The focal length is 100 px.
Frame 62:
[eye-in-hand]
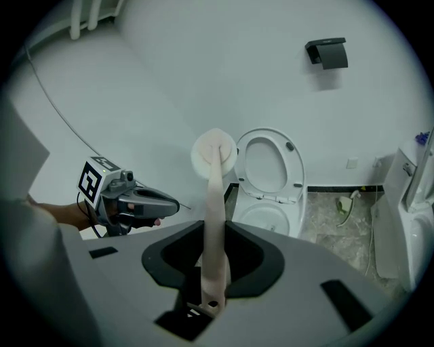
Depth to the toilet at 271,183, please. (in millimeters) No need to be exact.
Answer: 521 millimetres
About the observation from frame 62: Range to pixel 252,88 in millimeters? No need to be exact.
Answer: 492 millimetres
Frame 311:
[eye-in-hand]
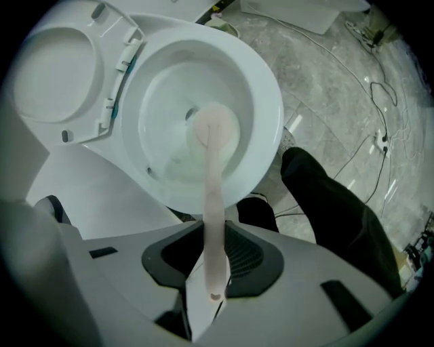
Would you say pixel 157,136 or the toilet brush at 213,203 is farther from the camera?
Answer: pixel 157,136
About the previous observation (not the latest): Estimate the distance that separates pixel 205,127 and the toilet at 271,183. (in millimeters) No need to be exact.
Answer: 726 millimetres
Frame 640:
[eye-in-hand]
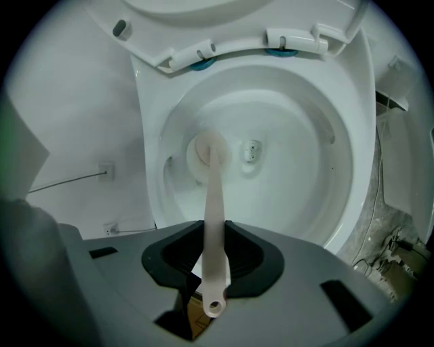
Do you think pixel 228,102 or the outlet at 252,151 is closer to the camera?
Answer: pixel 228,102
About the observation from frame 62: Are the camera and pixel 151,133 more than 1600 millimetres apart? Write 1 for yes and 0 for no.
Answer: 0
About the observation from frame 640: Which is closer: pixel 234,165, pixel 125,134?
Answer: pixel 234,165
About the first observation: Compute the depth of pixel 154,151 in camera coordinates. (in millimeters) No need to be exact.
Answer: 710 millimetres
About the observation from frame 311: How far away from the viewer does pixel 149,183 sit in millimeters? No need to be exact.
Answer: 225 millimetres
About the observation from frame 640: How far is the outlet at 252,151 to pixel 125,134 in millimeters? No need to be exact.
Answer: 705 millimetres
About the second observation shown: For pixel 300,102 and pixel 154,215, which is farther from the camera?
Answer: pixel 154,215
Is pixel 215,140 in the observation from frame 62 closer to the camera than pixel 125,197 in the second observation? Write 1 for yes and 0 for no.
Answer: 1
